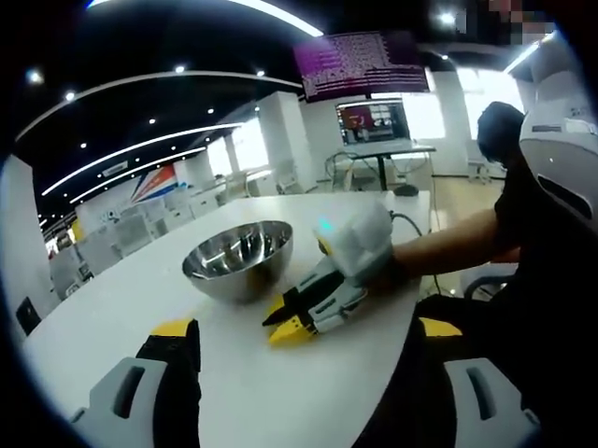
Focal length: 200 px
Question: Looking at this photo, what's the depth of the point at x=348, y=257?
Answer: 0.191 metres

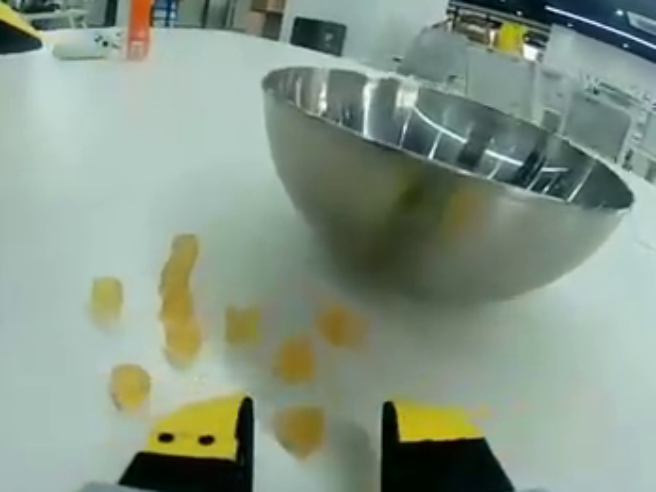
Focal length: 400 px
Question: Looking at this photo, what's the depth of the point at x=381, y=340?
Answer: 0.173 metres

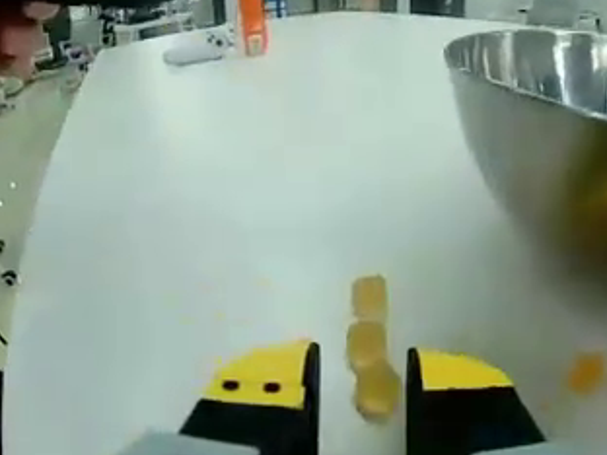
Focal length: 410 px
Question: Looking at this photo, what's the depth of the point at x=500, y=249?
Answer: 0.173 metres

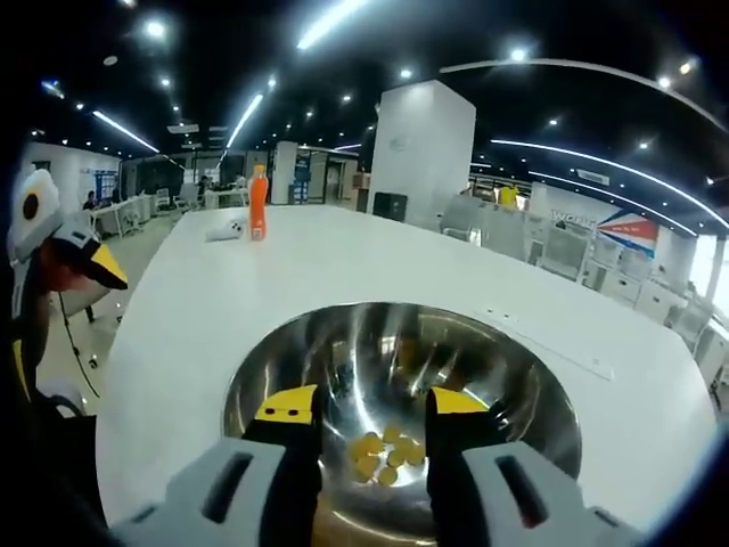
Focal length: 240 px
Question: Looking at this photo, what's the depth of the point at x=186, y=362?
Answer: 0.193 metres

